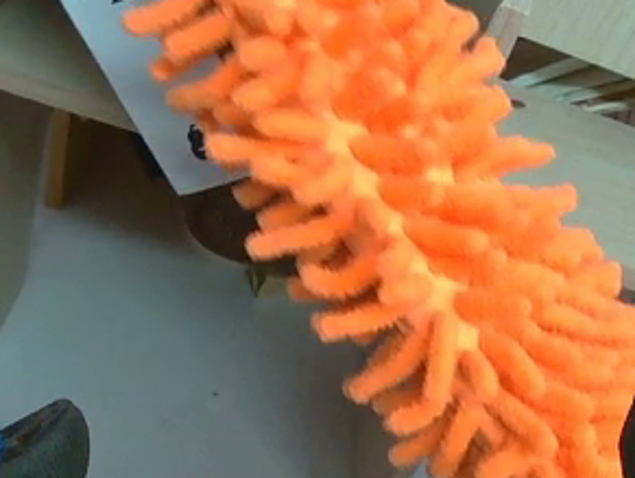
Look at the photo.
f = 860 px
The z-distance from the camera to pixel (315, 291) is 22 cm.
Between pixel (478, 256) and pixel (166, 361), the object deeper in the scene is pixel (166, 361).
In the depth comparison of pixel (302, 439) and pixel (348, 267), the closer one is pixel (348, 267).
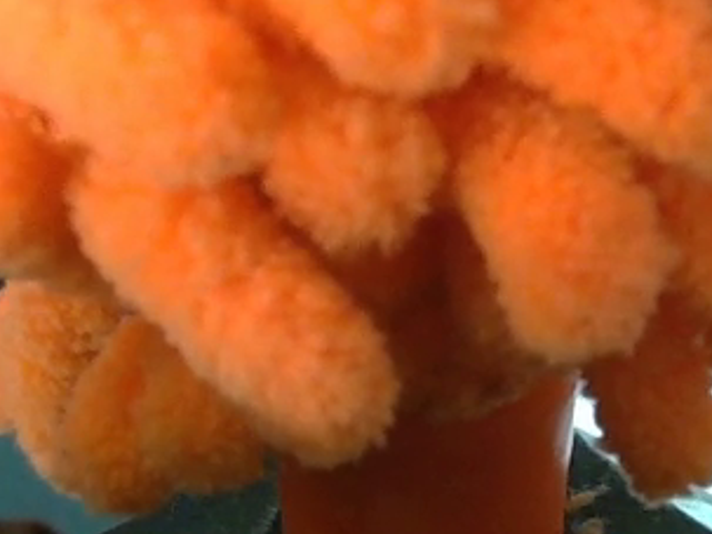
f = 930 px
The z-distance from the camera to pixel (607, 514) is 9 cm.
Between pixel (494, 509) and pixel (710, 504), the object deeper in the scene is pixel (710, 504).
